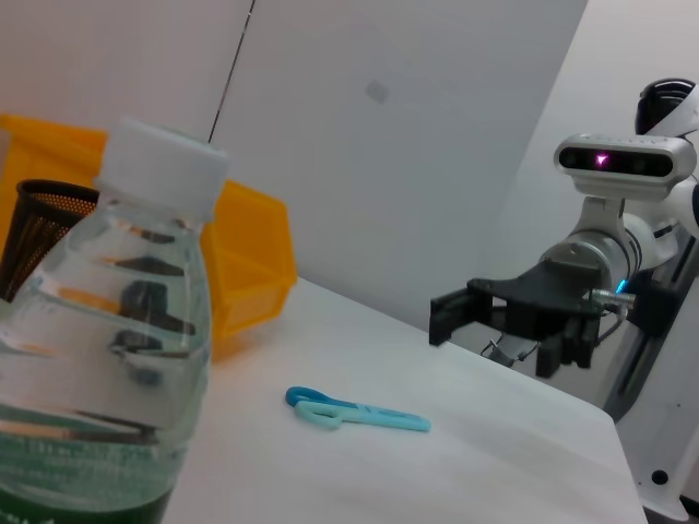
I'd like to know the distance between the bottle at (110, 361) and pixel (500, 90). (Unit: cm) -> 74.3 cm.
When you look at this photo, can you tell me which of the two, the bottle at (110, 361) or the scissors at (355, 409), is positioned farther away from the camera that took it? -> The scissors.
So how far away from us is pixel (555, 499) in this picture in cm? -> 48.5 cm.
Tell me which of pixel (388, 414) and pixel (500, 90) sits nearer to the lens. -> Pixel (388, 414).
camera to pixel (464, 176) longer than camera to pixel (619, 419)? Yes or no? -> No.
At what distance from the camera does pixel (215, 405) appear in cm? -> 43.6 cm.
